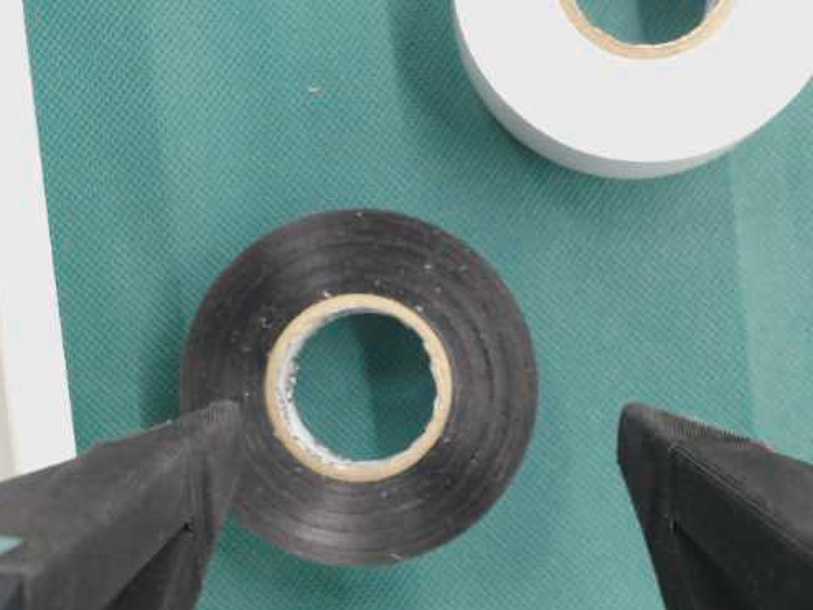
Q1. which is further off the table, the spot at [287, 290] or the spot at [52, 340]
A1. spot at [52, 340]

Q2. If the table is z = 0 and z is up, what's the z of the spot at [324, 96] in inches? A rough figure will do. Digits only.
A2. 0

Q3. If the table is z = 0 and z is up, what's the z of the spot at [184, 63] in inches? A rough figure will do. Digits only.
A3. 0

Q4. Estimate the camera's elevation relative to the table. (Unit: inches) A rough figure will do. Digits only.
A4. 9

